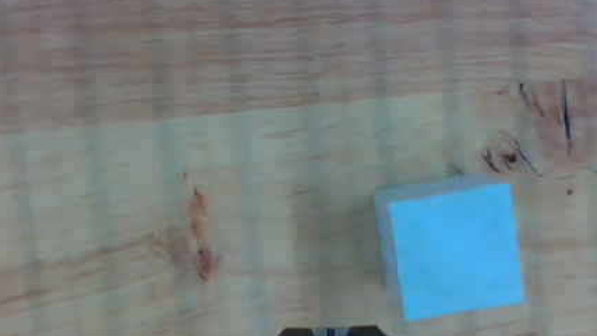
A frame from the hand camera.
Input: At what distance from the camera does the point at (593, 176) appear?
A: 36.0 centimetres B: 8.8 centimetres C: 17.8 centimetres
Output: A
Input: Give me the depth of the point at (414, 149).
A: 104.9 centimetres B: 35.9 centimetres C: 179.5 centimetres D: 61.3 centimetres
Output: B
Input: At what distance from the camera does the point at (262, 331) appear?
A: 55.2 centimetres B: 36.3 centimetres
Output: B
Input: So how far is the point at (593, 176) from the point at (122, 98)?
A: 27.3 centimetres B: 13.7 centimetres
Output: A
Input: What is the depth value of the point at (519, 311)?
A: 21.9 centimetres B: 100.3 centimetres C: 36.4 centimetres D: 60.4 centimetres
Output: C
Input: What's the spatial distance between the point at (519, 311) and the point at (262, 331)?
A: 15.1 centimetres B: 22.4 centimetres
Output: A
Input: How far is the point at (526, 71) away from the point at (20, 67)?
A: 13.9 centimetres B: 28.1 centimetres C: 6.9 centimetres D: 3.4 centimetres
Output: B
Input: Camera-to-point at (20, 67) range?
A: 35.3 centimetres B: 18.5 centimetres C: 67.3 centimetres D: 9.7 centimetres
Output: A
